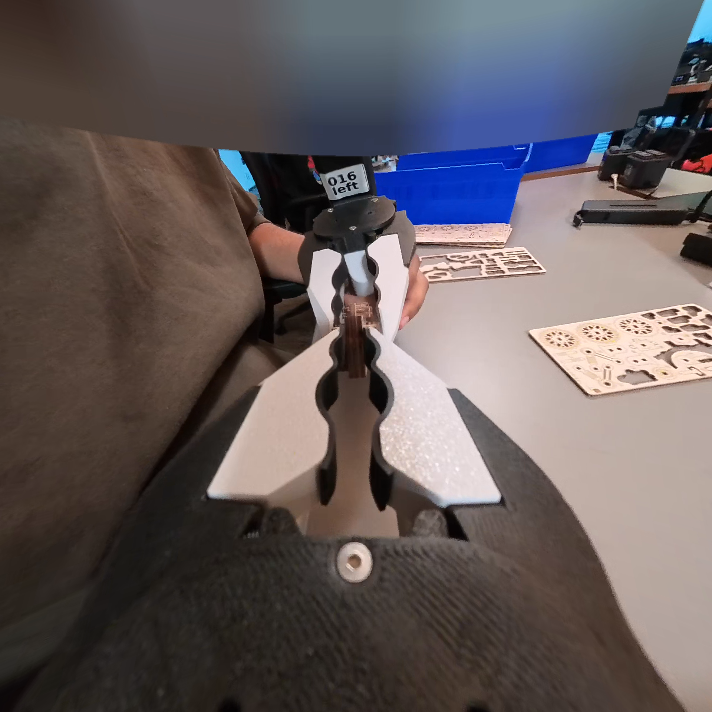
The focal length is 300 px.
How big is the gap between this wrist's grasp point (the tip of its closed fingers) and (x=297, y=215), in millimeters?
1153

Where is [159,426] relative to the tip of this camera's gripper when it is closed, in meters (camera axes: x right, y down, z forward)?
(-0.103, 0.051, 0.004)

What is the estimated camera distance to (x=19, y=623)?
4.59 inches

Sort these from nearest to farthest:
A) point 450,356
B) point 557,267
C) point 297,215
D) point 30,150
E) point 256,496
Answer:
1. point 256,496
2. point 30,150
3. point 450,356
4. point 557,267
5. point 297,215

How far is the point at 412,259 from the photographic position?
0.242 metres

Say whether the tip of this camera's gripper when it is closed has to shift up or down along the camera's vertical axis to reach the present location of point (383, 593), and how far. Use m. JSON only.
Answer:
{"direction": "down", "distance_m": 0.051}

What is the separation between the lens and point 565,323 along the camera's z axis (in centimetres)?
30.7

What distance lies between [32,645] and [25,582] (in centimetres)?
3.8

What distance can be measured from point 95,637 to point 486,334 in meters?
0.326

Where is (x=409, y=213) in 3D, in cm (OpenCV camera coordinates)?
(10.5, -27.8, 58.5)

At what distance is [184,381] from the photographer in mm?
176

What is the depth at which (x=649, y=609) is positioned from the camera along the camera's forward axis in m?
0.139

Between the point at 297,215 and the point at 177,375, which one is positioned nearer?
the point at 177,375

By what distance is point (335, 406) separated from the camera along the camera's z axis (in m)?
0.264

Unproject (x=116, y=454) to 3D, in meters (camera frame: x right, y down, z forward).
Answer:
(-0.110, 0.045, 0.138)

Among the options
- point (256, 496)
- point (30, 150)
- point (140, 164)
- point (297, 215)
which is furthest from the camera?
point (297, 215)

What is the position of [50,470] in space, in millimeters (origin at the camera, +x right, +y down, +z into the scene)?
(-120, 45, 117)

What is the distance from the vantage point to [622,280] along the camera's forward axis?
0.354 m

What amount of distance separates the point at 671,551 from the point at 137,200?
36.6 cm

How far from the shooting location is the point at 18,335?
117 millimetres

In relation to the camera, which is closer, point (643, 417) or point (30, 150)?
point (30, 150)

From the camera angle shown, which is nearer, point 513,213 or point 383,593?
point 383,593

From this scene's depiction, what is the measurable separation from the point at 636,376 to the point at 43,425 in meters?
0.372

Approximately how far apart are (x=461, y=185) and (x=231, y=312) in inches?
18.60

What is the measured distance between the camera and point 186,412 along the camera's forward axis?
6.74 inches

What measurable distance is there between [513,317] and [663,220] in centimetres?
36.0

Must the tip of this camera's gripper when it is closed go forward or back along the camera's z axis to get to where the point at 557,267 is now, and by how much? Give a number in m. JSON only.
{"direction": "forward", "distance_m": 0.246}
